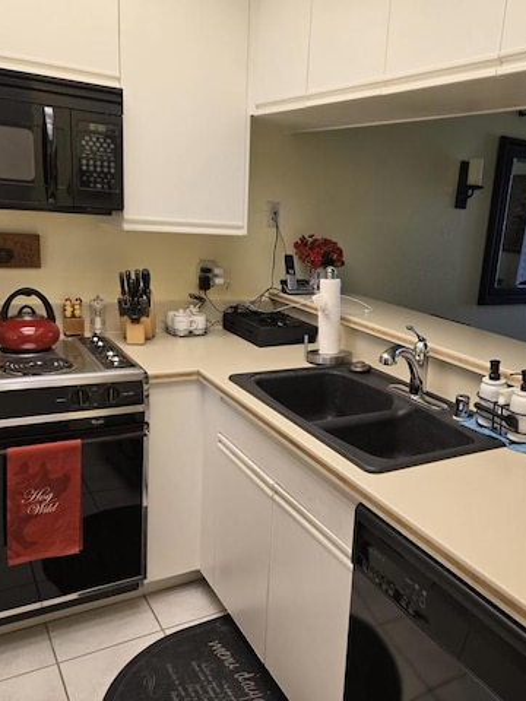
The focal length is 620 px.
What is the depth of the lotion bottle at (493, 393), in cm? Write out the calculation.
Edges: (499, 360), (484, 426)
Physical size ≈ 18.0 cm
Size in pixels = √((499 − 484)² + (426 − 360)²) = 68 px
Distance from the camera = focal length × physical size / size in pixels = 620 × 18.0 / 68 = 164.1 cm
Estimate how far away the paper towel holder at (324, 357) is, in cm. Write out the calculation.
Edges: (303, 344), (352, 361)
Physical size ≈ 18.7 cm
Size in pixels = √((352 − 303)² + (361 − 344)²) = 52 px
Distance from the camera = focal length × physical size / size in pixels = 620 × 18.7 / 52 = 223.0 cm
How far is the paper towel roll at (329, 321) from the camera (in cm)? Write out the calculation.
Edges: (326, 277), (329, 355)
Physical size ≈ 27.9 cm
Size in pixels = √((329 − 326)² + (355 − 277)²) = 78 px
Distance from the camera = focal length × physical size / size in pixels = 620 × 27.9 / 78 = 221.8 cm
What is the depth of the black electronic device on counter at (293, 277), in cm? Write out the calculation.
Edges: (292, 253), (292, 295)
Physical size ≈ 18.7 cm
Size in pixels = 295 − 253 = 42 px
Distance from the camera = focal length × physical size / size in pixels = 620 × 18.7 / 42 = 276.0 cm
